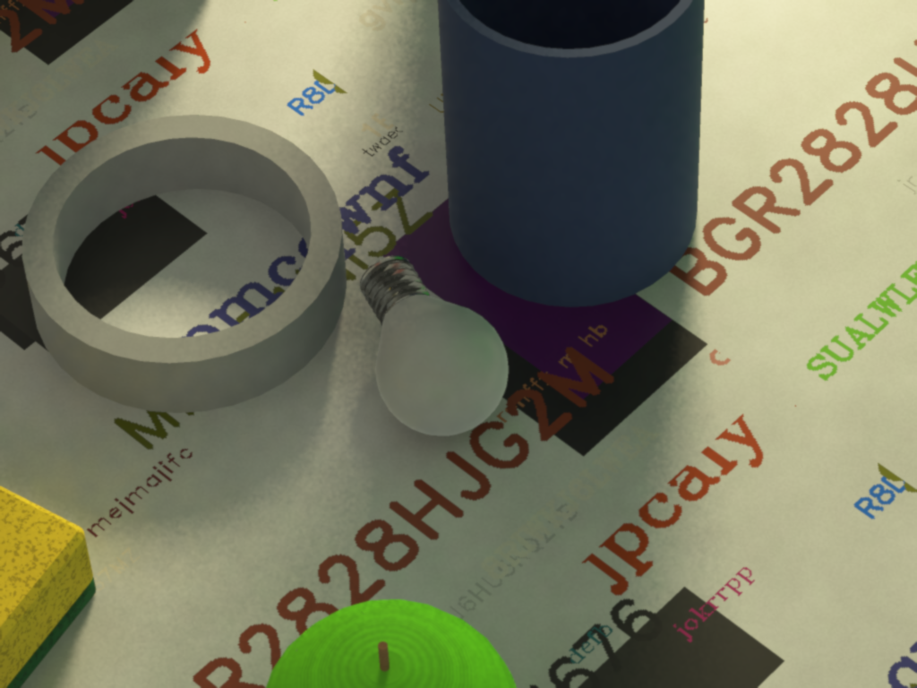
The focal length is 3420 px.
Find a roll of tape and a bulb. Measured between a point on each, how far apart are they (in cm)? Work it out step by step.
Roll of tape: at (167, 168), depth ≈ 103.8 cm
Bulb: at (432, 354), depth ≈ 96.0 cm
Offset across the image ≈ 9.8 cm
Depth offset = 103.8 − 96.0 = 7.8 cm
Straight-line distance = √(offset across the image² + depth offset²) = √(9.8² + 7.8²) = 12.5 cm
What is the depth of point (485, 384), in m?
0.96
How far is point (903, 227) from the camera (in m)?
1.03
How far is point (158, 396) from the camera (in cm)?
98.9
